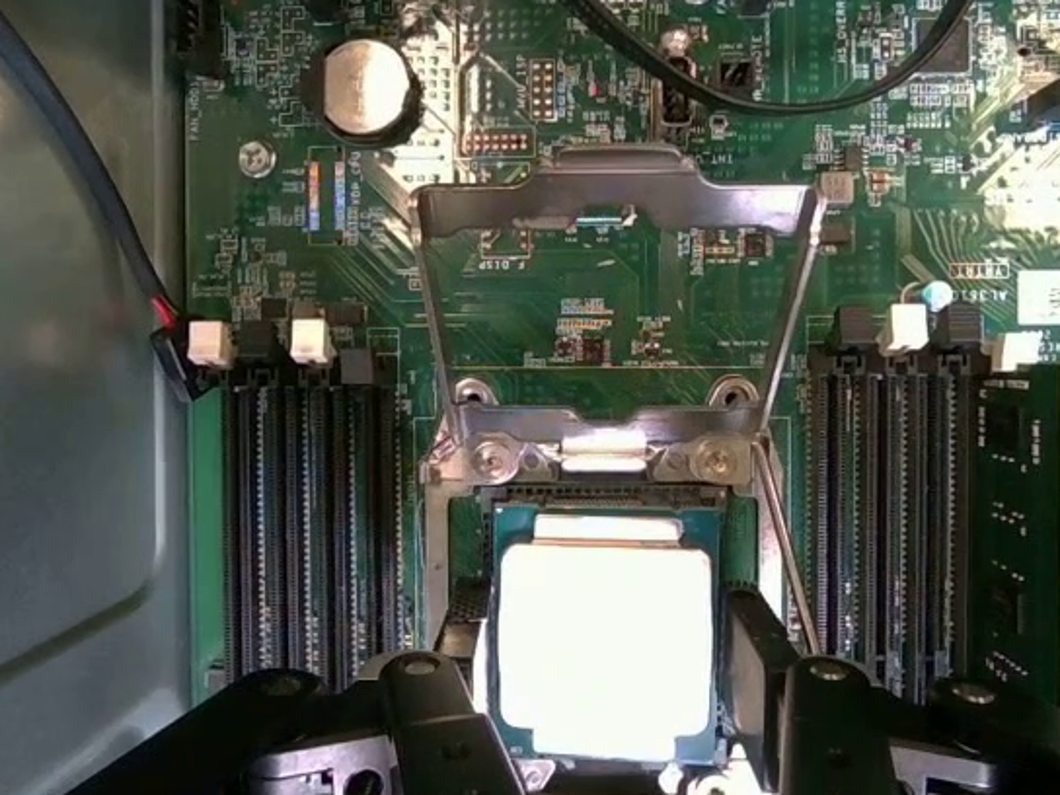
Q1. Would taping a card over the right half of the image leave the coin battery at 367,90 mostly uncovered?
A1. yes

Q2. If the socket shifted slightly left in the frame, would the horizontal distance between the socket and the coin battery at 367,90 shrink?
A2. yes

